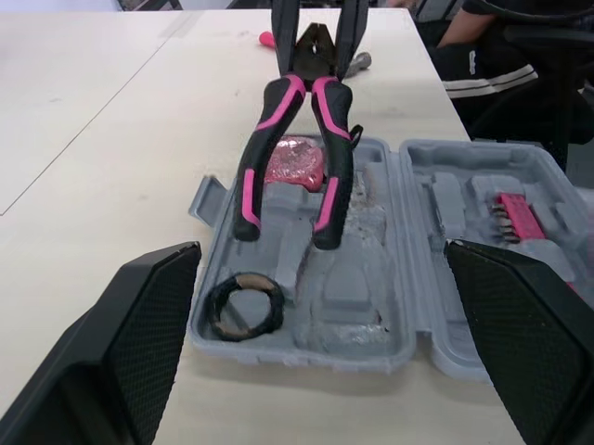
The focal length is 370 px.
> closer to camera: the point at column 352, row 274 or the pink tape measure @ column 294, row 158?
point at column 352, row 274
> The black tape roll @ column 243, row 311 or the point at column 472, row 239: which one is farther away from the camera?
point at column 472, row 239
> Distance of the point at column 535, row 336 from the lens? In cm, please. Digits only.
6.6
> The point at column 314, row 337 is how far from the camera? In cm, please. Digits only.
20.6
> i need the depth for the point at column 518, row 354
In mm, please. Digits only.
71
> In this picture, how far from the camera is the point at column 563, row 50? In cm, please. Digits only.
81.0
